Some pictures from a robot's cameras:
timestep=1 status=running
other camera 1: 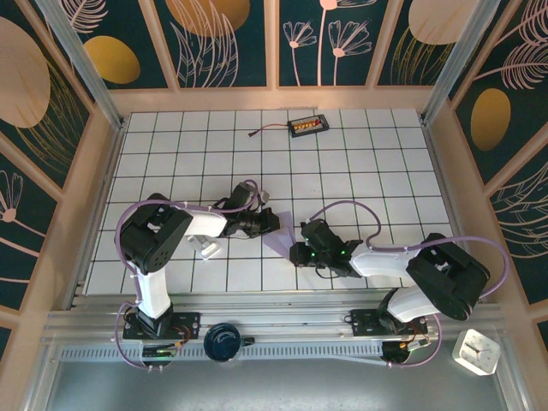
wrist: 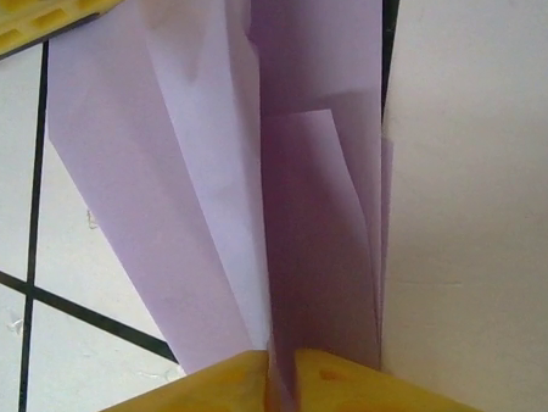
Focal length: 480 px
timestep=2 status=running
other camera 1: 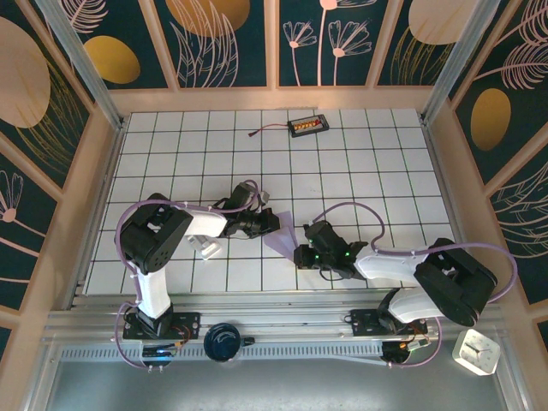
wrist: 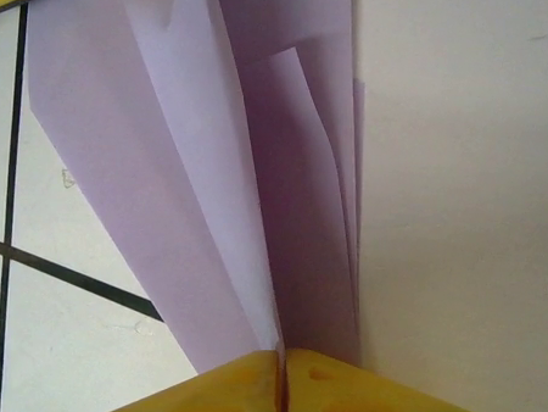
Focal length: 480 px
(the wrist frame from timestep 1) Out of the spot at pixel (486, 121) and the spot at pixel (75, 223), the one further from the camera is the spot at pixel (75, 223).
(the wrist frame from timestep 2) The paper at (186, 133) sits 11 cm from the camera.
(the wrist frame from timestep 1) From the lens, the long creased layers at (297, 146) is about 9 cm away.
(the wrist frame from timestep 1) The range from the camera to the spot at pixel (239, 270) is 10 cm.
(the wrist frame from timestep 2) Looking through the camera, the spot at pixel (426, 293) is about 8 cm away.
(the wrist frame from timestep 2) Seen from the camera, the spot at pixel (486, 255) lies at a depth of 8 cm.
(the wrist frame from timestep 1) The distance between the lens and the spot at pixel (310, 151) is 9 cm.
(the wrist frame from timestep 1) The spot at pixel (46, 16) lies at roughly 10 cm from the camera.
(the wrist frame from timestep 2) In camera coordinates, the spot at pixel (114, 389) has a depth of 13 cm.
